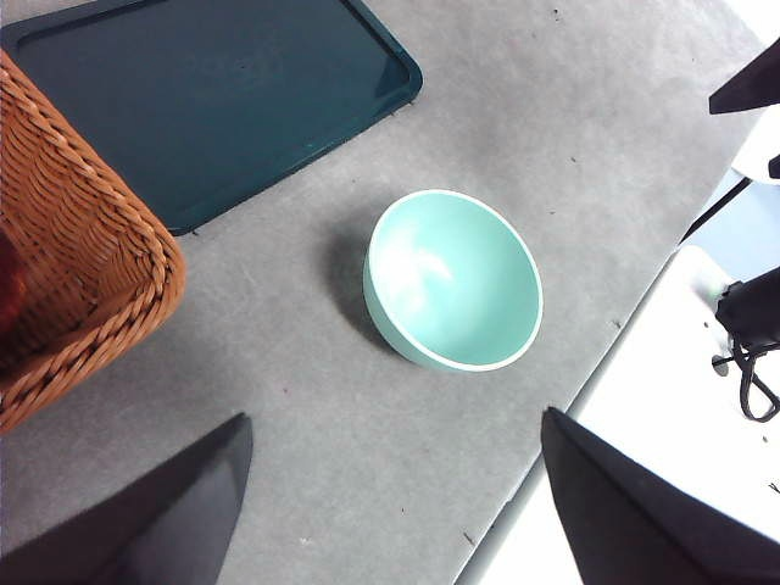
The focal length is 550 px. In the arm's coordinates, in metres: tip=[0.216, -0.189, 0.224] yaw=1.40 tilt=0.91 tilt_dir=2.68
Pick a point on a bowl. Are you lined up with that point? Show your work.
Bowl: at (453, 278)
Going straight down, the gripper lands at: (267, 524)
Gap right in the image ≈ 0.114 m
Gap up in the image ≈ 0.169 m
Image right, in the arm's axes = (cos(yaw), sin(yaw)) = (cos(1.40), sin(1.40)) = (0.170, 0.985)
Image up, in the arm's axes = (-sin(yaw), cos(yaw)) = (-0.985, 0.170)
Move = gap right * image right + gap up * image up = 0.114 * (0.170, 0.985) + 0.169 * (-0.985, 0.170) = (-0.147, 0.141) m
Goal = tip + move = (0.216, -0.189) + (-0.147, 0.141) = (0.069, -0.048) m
Length of the move = sqrt((-0.147)^2 + 0.141^2) = 0.204 m
Lined up (within 0.02 m)? 0.204 >= 0.02, so no
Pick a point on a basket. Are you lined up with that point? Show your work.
Basket: at (73, 244)
Going straight down, the gripper lands at: (267, 524)
Gap right in the image ≈ -0.116 m
Gap up in the image ≈ 0.125 m
Image right, in the arm's axes = (cos(yaw), sin(yaw)) = (cos(1.40), sin(1.40)) = (0.170, 0.985)
Image up, in the arm's axes = (-sin(yaw), cos(yaw)) = (-0.985, 0.170)
Move = gap right * image right + gap up * image up = -0.116 * (0.170, 0.985) + 0.125 * (-0.985, 0.170) = (-0.143, -0.093) m
Goal = tip + move = (0.216, -0.189) + (-0.143, -0.093) = (0.073, -0.282) m
Length of the move = sqrt((-0.143)^2 + (-0.093)^2) = 0.171 m
Lined up (within 0.02 m)? 0.171 >= 0.02, so no
